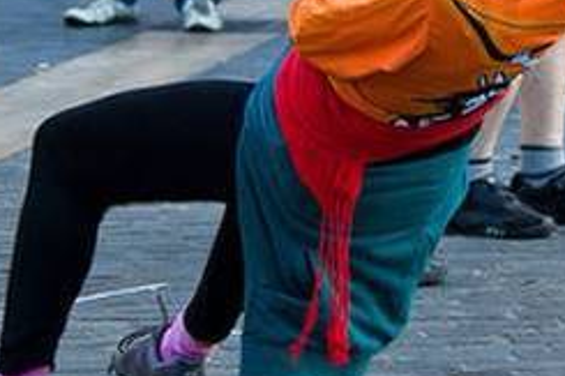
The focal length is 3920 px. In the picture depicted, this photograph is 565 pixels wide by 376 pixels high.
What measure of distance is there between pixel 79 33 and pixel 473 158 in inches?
203

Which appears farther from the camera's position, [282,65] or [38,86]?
[38,86]

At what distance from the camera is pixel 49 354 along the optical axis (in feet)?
22.1

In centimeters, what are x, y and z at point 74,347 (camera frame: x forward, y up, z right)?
(785, -32, -41)

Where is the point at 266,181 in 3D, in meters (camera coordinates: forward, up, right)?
(6.42, 0.01, -0.03)

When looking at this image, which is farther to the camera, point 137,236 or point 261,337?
point 137,236

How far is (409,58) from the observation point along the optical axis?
6104 mm

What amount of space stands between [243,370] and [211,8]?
317 inches

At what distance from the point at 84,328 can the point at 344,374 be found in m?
1.65

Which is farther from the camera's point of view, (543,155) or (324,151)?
(543,155)

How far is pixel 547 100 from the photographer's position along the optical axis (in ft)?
31.1

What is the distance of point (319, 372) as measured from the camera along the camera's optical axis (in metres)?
6.46

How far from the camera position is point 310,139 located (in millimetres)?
6356

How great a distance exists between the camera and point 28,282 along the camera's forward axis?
6628 millimetres

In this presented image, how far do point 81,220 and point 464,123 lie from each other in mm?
674

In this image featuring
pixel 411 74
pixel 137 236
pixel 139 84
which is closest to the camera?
pixel 411 74

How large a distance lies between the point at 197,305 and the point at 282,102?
0.76 m

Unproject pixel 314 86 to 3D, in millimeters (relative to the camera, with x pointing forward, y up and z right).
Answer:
(6338, 164, 52)

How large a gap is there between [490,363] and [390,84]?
1.63 meters

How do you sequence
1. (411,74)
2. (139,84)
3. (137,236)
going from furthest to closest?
(139,84) → (137,236) → (411,74)

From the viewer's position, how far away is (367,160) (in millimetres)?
6381

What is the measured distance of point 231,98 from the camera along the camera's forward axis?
658cm

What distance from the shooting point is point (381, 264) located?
6.52 m
